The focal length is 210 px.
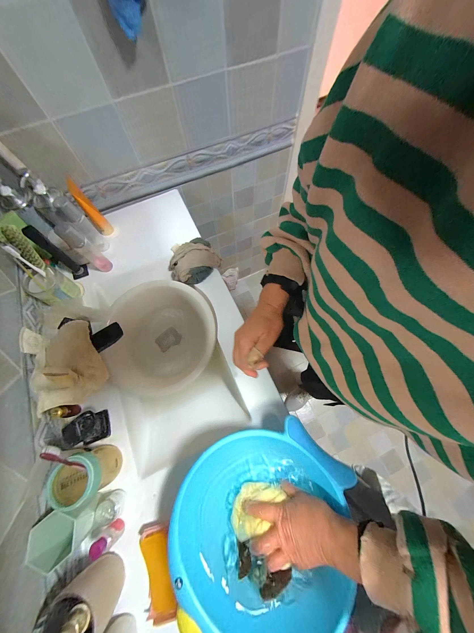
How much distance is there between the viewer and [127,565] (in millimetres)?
388

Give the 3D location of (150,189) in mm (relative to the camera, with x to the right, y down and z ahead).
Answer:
(-289, -425, 701)

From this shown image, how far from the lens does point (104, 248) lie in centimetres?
61.8

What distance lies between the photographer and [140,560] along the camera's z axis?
39.5 centimetres

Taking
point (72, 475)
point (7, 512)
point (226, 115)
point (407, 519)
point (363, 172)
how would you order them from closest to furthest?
point (363, 172), point (407, 519), point (7, 512), point (72, 475), point (226, 115)

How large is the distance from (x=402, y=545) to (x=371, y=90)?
44.6 centimetres

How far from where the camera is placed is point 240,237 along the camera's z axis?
1134mm

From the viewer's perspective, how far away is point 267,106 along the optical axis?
675 mm

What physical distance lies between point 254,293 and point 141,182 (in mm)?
942

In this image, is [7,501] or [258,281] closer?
[7,501]

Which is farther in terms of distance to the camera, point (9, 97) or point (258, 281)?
point (258, 281)

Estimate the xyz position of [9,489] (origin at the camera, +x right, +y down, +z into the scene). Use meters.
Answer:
(-0.361, 0.275, 0.332)

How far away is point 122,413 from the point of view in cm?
48.8

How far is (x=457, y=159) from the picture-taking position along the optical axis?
0.131 metres

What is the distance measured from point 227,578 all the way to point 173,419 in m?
0.270

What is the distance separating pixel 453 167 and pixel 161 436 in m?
0.580

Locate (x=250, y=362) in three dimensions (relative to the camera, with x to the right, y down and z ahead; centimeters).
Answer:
(2.1, 7.2, 32.7)

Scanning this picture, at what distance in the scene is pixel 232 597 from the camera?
0.324 m

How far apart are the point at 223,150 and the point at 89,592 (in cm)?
107.9

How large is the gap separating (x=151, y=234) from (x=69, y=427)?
0.586 m

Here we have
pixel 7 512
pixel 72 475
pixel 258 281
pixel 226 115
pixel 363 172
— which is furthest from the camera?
pixel 258 281

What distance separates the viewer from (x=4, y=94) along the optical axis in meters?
0.411

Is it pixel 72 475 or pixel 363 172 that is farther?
pixel 72 475
